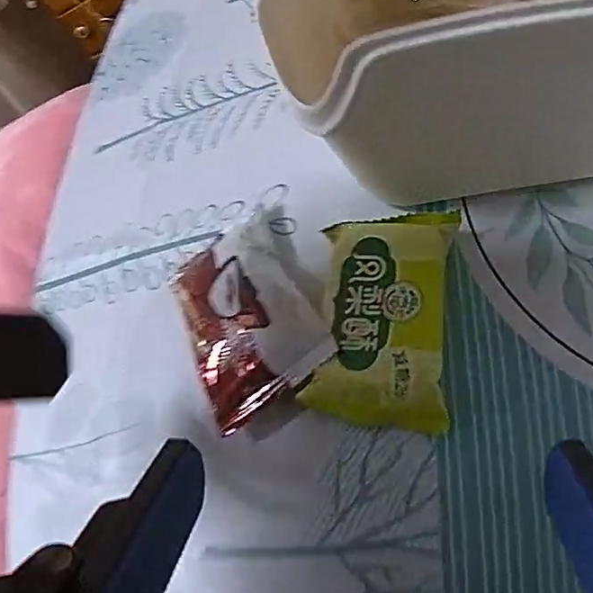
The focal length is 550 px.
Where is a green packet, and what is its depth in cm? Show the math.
Pixel: (383, 302)
Edge pixels: (372, 425), (383, 221)
Size in pixels = √((383 − 372)² + (425 − 221)²) = 204 px
Real size ≈ 6.7 cm
Depth = focal length × real size ÷ size in pixels = 550 × 6.7 ÷ 204 = 18.1 cm
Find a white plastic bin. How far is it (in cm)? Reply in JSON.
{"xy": [569, 87], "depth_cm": 13.7}
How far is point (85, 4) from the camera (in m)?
1.00
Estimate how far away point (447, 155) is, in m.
0.17
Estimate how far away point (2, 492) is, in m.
0.38
